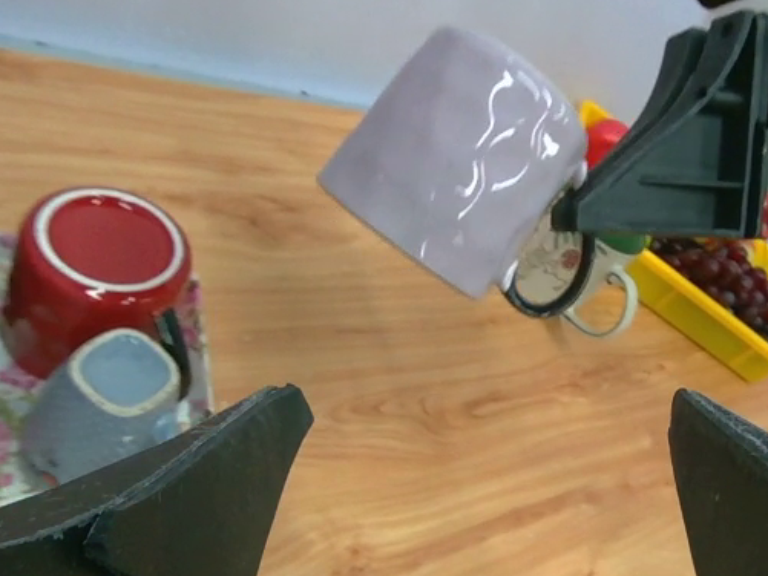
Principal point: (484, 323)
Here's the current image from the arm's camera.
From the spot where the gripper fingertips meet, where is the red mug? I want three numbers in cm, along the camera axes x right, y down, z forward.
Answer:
(-19.4, -5.3, 19.1)
